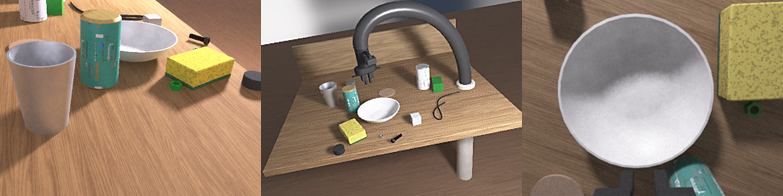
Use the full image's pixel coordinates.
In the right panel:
How far does the camera sit from the can @ 701,183 in centimetres? 22.6
Camera distance of the nut @ 756,110 in centimetres? 28.0
Please give distance of the bowl @ 636,90 from the nut @ 756,110. Give it in centimetres. 17.2
How far is the sponge @ 755,50 to the can @ 701,183 in centimetres? 16.6
Let me know the depth of the sponge @ 755,50. Give it in centimetres. 23.2
Estimate the distance from the camera to the bowl @ 636,90. Give it in centimetres. 26.8
What's the depth to pixel 644,120 in centimetres? 27.6
Let me know whether pixel 774,90 is farther from the camera than 10 cm. yes
